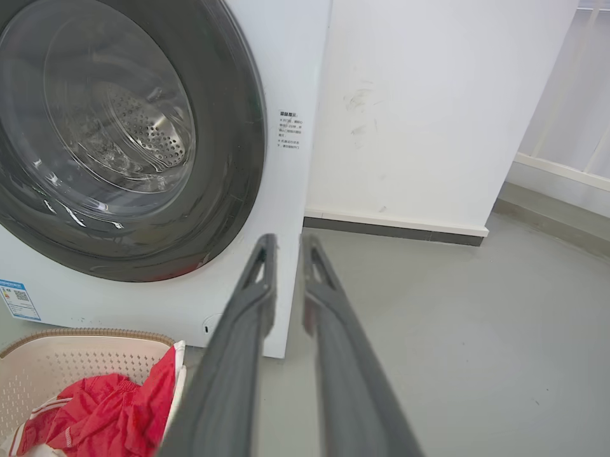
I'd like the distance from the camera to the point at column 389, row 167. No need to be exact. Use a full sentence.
The range from the camera to the point at column 389, row 167 is 1.06 m.

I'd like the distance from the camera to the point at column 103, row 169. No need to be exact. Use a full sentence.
The range from the camera to the point at column 103, row 169 is 0.52 m.

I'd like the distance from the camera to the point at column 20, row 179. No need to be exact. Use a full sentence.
The range from the camera to the point at column 20, row 179 is 0.45 m.

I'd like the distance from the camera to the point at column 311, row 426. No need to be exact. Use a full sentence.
The range from the camera to the point at column 311, row 426 is 0.57 m.

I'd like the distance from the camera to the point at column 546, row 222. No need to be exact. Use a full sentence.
The range from the camera to the point at column 546, row 222 is 1.36 m.

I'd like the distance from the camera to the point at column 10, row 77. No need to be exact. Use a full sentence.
The range from the camera to the point at column 10, row 77 is 0.41 m.

